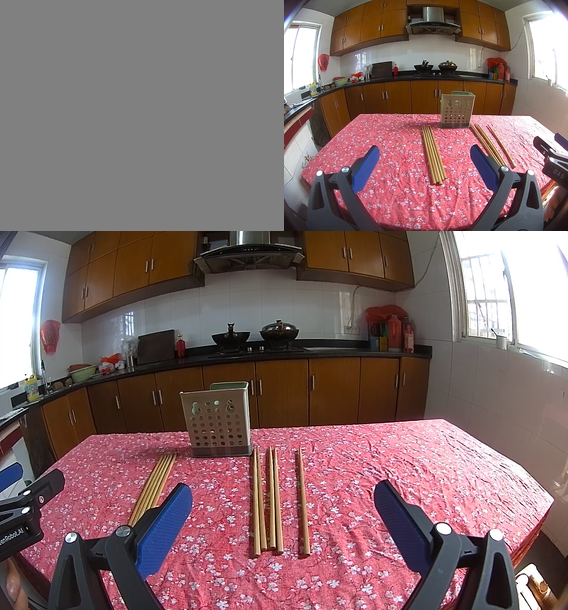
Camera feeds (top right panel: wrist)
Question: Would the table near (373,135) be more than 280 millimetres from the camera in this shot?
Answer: yes

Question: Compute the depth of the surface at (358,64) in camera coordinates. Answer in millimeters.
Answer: 1805 millimetres

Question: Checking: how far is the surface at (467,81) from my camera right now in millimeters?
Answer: 1481 millimetres

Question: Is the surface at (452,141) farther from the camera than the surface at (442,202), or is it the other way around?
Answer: the surface at (452,141)

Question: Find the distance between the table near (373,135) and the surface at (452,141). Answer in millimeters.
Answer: 308 millimetres

